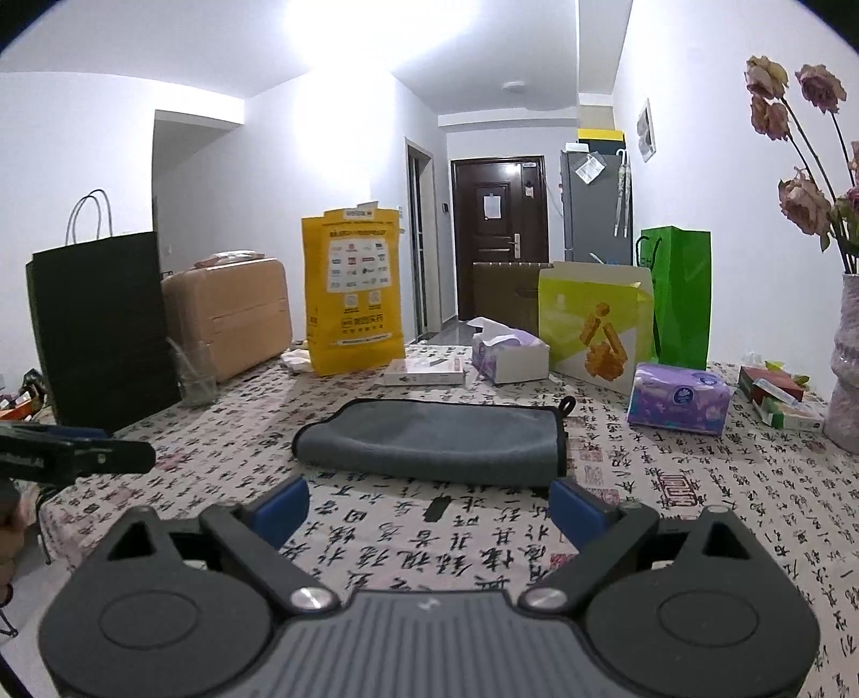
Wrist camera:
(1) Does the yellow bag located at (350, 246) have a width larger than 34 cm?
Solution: No
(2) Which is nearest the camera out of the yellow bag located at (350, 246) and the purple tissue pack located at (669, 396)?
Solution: I'd say the purple tissue pack.
